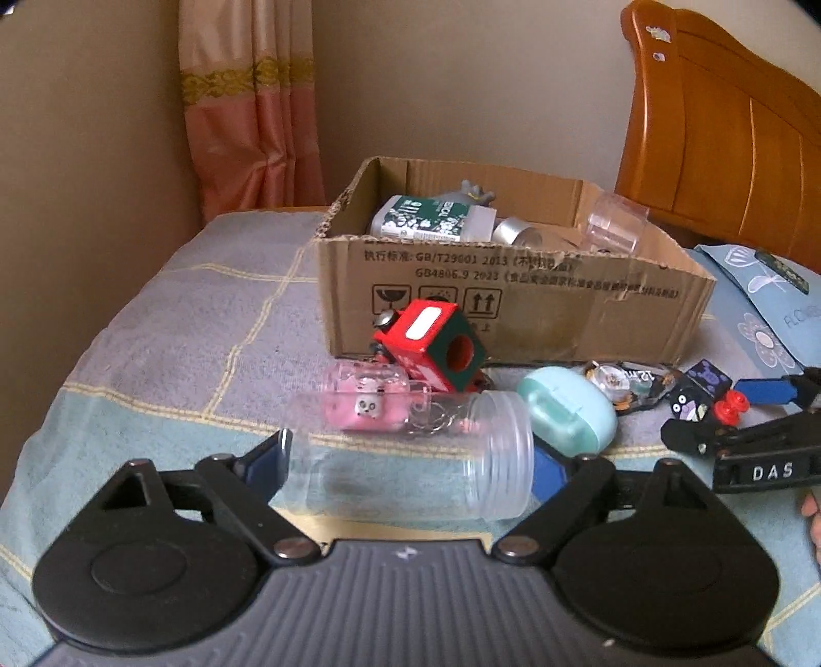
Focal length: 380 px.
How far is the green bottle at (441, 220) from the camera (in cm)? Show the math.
True span ≈ 8.2 cm
Opposite edges: (376, 214), (493, 225)
Apparent span = √((493 − 376)² + (225 − 214)²) = 118 px
Depth = focal length × true span / apparent span = 380 × 8.2 / 118 = 26.4 cm
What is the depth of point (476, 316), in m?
0.21
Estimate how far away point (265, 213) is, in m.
0.41
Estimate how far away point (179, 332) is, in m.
0.24
